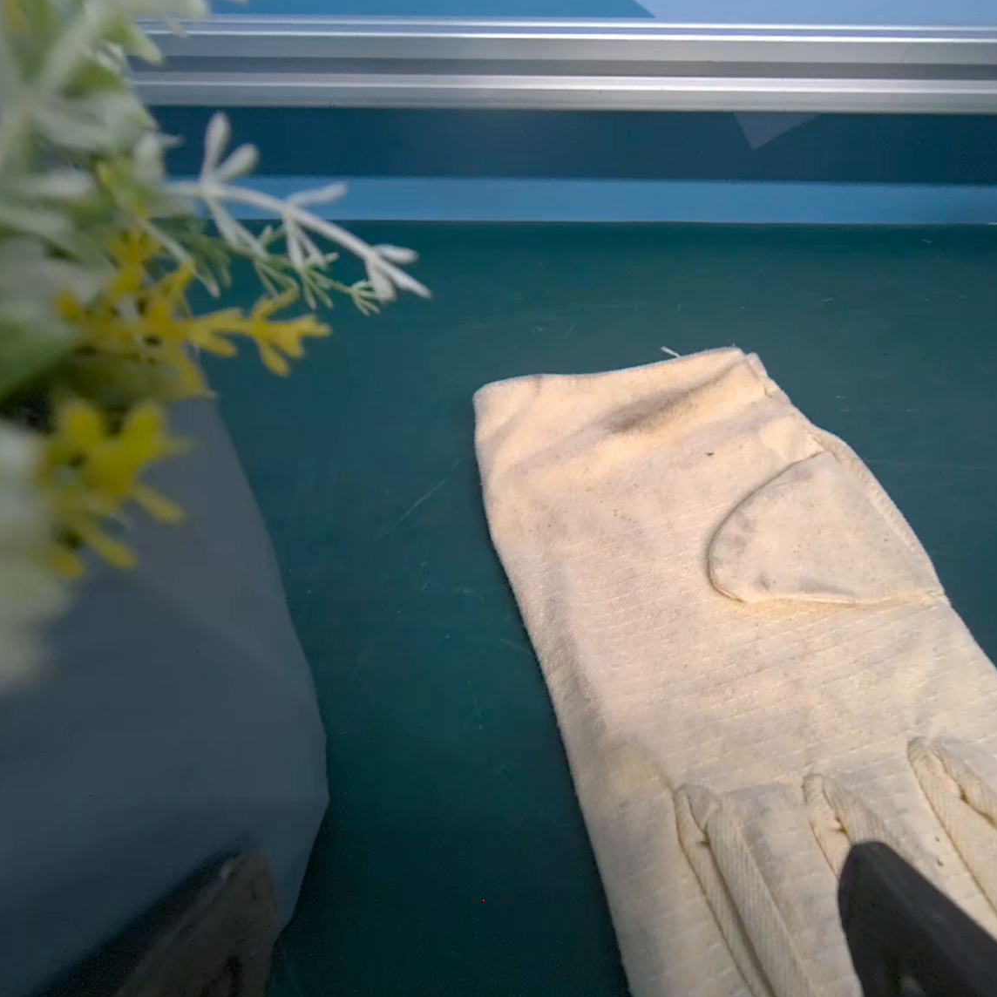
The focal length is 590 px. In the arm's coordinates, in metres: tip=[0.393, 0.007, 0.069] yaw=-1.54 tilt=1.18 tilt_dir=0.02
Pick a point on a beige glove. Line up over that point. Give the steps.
Beige glove: pixel (788, 708)
Going straight down, the gripper lands at: (562, 895)
Offset right in the picture ≈ 0.069 m
Offset up in the picture ≈ 0.046 m
Picture right, in the arm's axes = (cos(yaw), sin(yaw)) = (cos(-1.54), sin(-1.54)) = (0.031, -1.000)
Picture up, in the arm's axes = (-sin(yaw), cos(yaw)) = (1.000, 0.031)
Move = offset right × picture right + offset up × picture up = 0.069 × (0.031, -1.000) + 0.046 × (1.000, 0.031) = (0.048, -0.068) m
Goal = tip + move = (0.393, 0.007) + (0.048, -0.068) = (0.441, -0.061) m
Distance to move = √(0.048² + (-0.068)²) = 0.083 m
Lined up before the move (within 0.02 m)? 0.083 ≥ 0.02, so no
